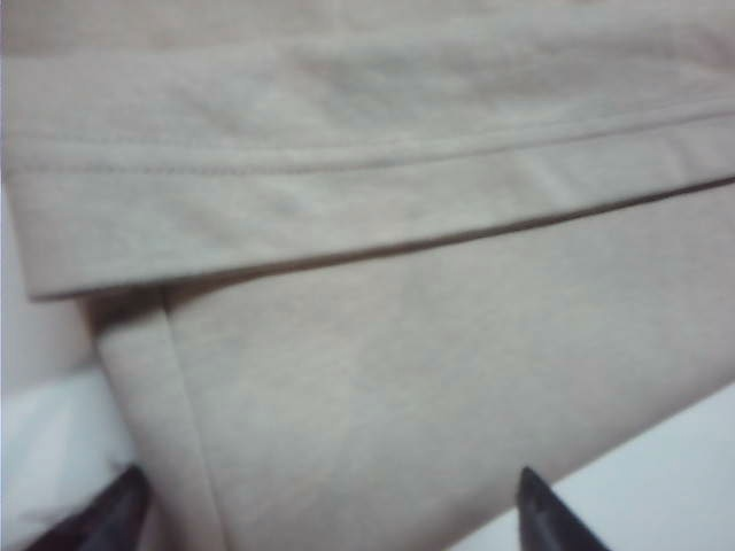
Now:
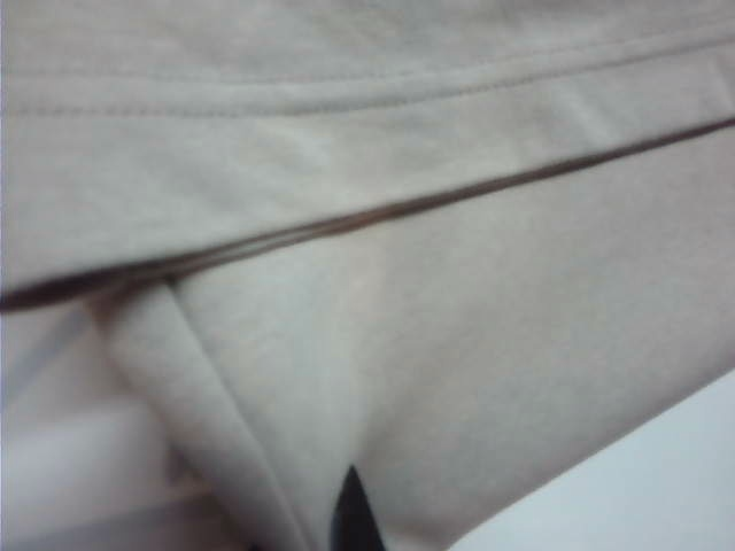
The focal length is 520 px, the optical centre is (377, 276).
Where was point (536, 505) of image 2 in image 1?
[498, 527]
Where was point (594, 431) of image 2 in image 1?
[551, 461]
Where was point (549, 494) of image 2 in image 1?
[510, 517]
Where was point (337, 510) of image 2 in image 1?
on the gripper
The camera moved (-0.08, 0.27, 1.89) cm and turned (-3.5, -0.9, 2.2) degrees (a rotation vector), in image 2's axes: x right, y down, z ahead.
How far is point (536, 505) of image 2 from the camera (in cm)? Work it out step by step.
Same point in image 1: (498, 527)
Lens distortion: small
With the camera's turn undone = (498, 527) rotated by (3.5, 0.9, -2.2) degrees = (512, 485)
Disparity in x = 512 - 536 = -24 px
Pixels from centre = 512 - 377 = 135 px
Depth = (focal length × move right - pixels from centre × move ahead) / disparity = (520 × (-0.08) - 135 × 1.89) / (-24) = (-41.6 - 255.15) / (-24) = -296.75 / (-24) = 12.4 cm
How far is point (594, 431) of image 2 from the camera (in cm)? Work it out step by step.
Same point in image 1: (551, 461)
Lens distortion: small
With the camera's turn undone = (551, 461) rotated by (3.5, 0.9, -2.2) degrees = (563, 420)
Disparity in x = 563 - 594 = -31 px
Pixels from centre = 563 - 377 = 186 px
Depth = (focal length × move right - pixels from centre × move ahead) / disparity = (520 × (-0.08) - 186 × 1.89) / (-31) = (-41.6 - 351.54) / (-31) = -393.14 / (-31) = 12.7 cm
